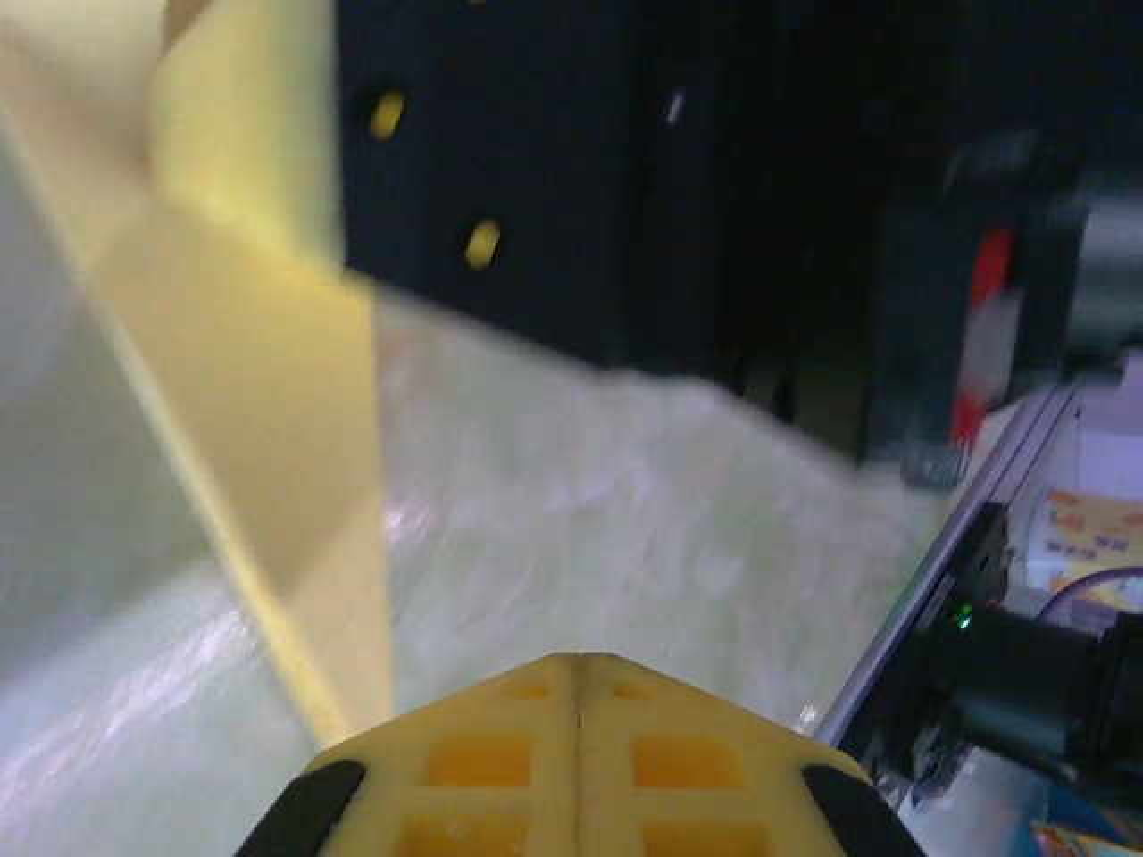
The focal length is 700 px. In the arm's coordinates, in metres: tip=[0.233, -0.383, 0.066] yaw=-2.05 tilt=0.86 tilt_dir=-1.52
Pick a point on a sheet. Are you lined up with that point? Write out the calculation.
Sheet: pixel (270, 429)
Spot straight below the gripper: (384, 560)
Gap right in the image ≈ -0.021 m
Gap up in the image ≈ 0.027 m
Image right, in the arm's axes = (cos(yaw), sin(yaw)) = (cos(-2.05), sin(-2.05)) = (-0.461, -0.887)
Image up, in the arm's axes = (-sin(yaw), cos(yaw)) = (0.887, -0.461)
Move = gap right × image right + gap up × image up = -0.021 × (-0.461, -0.887) + 0.027 × (0.887, -0.461) = (0.034, 0.006) m
Target = tip + move = (0.233, -0.383) + (0.034, 0.006) = (0.267, -0.377) m
Distance to move = √(0.034² + 0.006²) = 0.035 m
Lined up (within 0.02 m)? 0.035 ≥ 0.02, so no
